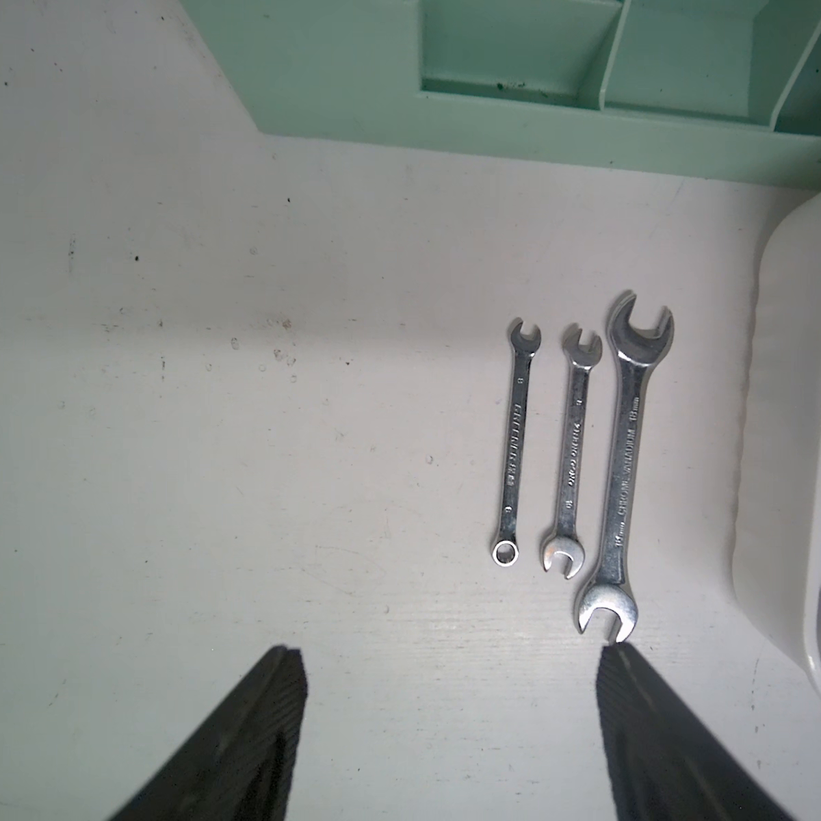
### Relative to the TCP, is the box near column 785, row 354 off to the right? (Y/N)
Y

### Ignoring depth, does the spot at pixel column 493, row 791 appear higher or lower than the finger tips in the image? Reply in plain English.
In the image, the spot at pixel column 493, row 791 appears lower than the finger tips.

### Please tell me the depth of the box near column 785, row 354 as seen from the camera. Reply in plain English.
The range from the camera to the box near column 785, row 354 is 217mm.

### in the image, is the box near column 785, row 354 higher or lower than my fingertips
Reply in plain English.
In the image, the box near column 785, row 354 appears higher than the fingertips.

